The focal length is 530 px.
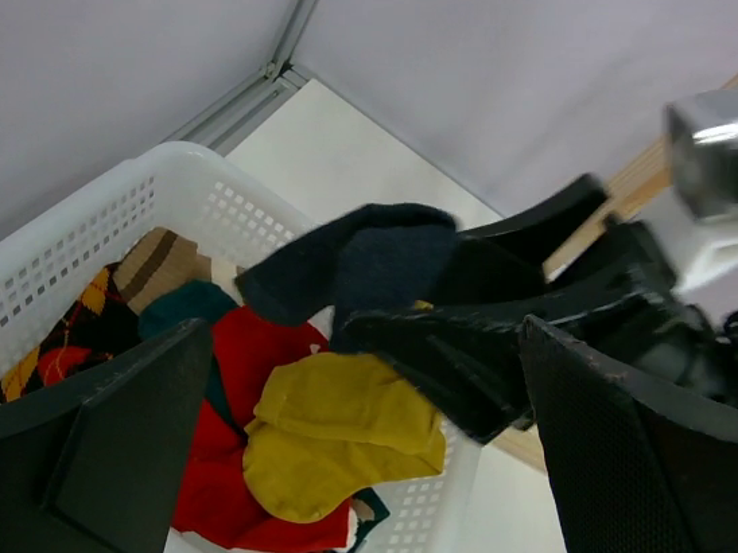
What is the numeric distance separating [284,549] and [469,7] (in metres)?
0.644

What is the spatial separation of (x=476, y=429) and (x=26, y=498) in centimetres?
18.7

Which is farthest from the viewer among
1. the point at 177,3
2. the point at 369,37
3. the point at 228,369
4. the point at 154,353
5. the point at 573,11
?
the point at 369,37

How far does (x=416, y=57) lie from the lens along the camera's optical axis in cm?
73.3

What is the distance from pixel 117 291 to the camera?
1.312 ft

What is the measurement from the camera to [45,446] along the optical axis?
7.4cm

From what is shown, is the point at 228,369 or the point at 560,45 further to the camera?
the point at 560,45

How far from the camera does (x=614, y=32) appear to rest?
634 mm

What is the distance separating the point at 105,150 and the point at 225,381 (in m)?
0.273

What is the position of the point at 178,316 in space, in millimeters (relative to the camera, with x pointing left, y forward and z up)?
(146, 398, -31)

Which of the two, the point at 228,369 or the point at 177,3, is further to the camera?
the point at 177,3

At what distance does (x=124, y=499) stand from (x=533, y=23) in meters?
0.712

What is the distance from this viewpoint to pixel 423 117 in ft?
2.581

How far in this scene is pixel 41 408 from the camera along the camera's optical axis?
0.275 ft

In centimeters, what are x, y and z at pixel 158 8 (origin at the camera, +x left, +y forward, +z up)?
(17.6, 42.5, 22.3)

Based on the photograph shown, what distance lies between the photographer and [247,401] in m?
0.386

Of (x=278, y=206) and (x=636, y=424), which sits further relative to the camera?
(x=278, y=206)

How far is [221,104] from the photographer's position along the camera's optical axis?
0.680 meters

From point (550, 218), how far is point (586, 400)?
0.164 meters

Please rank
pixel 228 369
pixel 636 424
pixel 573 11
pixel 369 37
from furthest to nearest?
1. pixel 369 37
2. pixel 573 11
3. pixel 228 369
4. pixel 636 424

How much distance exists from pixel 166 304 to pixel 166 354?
1.007ft

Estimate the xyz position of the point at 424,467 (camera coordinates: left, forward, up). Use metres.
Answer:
(-0.037, 0.354, -0.127)

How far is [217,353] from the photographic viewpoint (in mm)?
384
